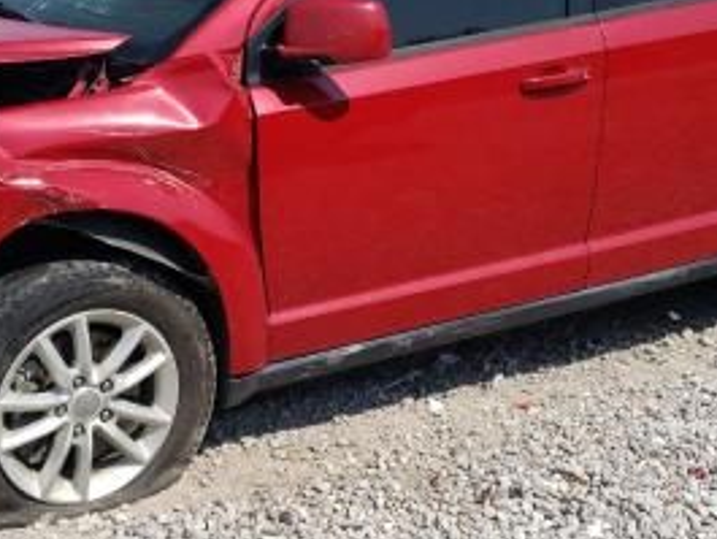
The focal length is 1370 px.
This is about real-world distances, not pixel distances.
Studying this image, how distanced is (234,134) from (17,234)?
660 millimetres

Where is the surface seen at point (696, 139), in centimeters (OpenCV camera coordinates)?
(116, -45, 482)

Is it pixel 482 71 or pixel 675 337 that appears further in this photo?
pixel 675 337

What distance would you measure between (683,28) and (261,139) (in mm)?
1650

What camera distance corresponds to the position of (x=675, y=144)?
15.6 ft

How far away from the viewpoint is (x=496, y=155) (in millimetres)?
4314

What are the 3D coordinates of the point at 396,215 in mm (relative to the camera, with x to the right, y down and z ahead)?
(112, -164, 4155)

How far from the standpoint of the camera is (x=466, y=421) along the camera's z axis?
15.1 feet

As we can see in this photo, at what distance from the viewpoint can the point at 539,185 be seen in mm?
4457

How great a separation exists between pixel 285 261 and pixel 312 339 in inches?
11.1

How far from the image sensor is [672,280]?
4975 millimetres

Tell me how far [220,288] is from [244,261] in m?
0.10

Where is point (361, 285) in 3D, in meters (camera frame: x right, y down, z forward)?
(0.01, 0.05, 4.17)

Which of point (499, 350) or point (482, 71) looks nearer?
point (482, 71)

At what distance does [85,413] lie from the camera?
12.3 feet

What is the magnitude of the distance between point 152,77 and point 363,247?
2.73ft

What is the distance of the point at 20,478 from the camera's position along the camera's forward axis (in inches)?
145

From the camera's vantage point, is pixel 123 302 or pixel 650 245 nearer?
pixel 123 302

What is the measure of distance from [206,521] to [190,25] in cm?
140

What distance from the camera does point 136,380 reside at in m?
3.79

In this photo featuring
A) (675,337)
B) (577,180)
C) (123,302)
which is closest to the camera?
(123,302)

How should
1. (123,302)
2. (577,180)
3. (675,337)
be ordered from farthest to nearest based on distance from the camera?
1. (675,337)
2. (577,180)
3. (123,302)

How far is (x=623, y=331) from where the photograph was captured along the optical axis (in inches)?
216
